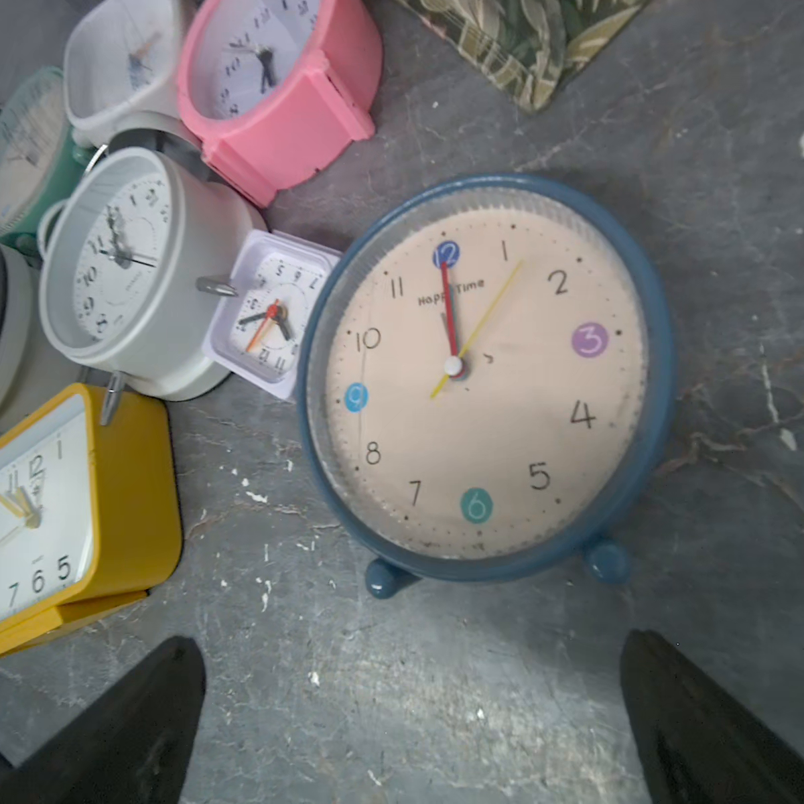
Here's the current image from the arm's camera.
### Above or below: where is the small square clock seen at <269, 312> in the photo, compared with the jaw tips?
In the photo, the small square clock seen at <269, 312> is above the jaw tips.

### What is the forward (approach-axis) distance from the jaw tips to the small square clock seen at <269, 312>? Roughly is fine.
The small square clock seen at <269, 312> is 12 cm ahead.

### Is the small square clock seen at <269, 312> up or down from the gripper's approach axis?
For pointing at the small square clock seen at <269, 312>, the required vertical shift in the gripper's own frame is up.

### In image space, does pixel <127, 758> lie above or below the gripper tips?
Pixel <127, 758> appears below the gripper tips in the picture.

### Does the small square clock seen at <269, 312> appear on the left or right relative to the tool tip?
Left, no doubt.

